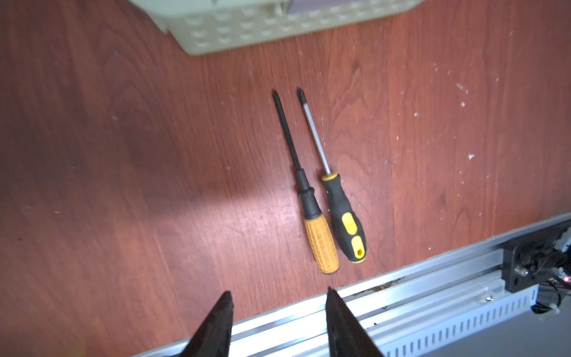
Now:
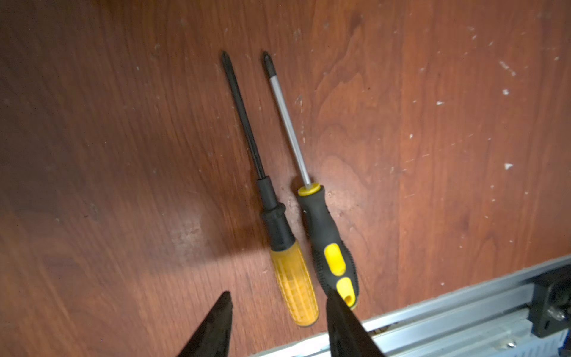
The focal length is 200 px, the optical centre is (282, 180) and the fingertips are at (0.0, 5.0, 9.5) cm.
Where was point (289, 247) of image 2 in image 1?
[317, 216]
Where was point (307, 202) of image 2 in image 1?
[329, 185]
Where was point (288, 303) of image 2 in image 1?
[318, 256]
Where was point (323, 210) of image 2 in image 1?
[340, 190]
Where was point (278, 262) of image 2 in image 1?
[311, 227]
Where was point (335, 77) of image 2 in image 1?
[344, 101]
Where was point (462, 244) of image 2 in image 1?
[442, 217]
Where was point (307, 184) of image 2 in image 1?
[328, 173]
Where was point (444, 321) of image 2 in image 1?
[433, 279]
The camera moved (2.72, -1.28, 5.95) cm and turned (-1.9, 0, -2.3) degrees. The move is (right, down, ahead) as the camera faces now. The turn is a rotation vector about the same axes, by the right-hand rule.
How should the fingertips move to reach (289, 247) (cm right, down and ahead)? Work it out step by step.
In image 1: (317, 216)
Lens distortion: small
Corrected for the turn = (317, 216) rotated by (1.9, 0, 2.3) degrees = (315, 211)
Disparity in y = 211 - 247 = -36 px
Pixels from centre = 211 - 180 = 31 px
Depth = (focal length * move down - pixels from centre * move ahead) / disparity = (200 * (-1.28) - 31 * 5.95) / (-36) = (-256 - 184.45) / (-36) = -440.45 / (-36) = 12.2 cm
Right of the camera ~ 0.4 cm
Down from the camera ~ 3.8 cm
Offset = (right, down, depth) - fingertips = (0.4, 3.8, 12.2) - (0.0, 5.0, 9.5) = (0.4, -1.2, 2.7) cm
Between the fingers? no
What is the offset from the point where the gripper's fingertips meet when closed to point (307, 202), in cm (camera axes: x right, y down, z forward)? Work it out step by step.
In image 1: (329, 185)
Lens distortion: small
Corrected for the turn = (329, 185) rotated by (1.9, 0, 2.3) degrees = (329, 180)
Disparity in x = 329 - 307 = 22 px
Pixels from centre = 329 - 282 = 47 px
Depth = (focal length * move right - pixels from centre * move ahead) / disparity = (200 * 2.72 - 47 * 5.95) / 22 = (544 - 279.65) / 22 = 264.35 / 22 = 12.0 cm
Right of the camera = (x - centre x) * depth / focal length = (307 - 282) * 12.0 / 200 = 1.5 cm
Down from the camera = (y - centre y) * depth / focal length = (202 - 180) * 12.0 / 200 = 1.3 cm
Offset = (right, down, depth) - fingertips = (1.5, 1.3, 12.0) - (0.0, 5.0, 9.5) = (1.5, -3.7, 2.5) cm
Between the fingers? no
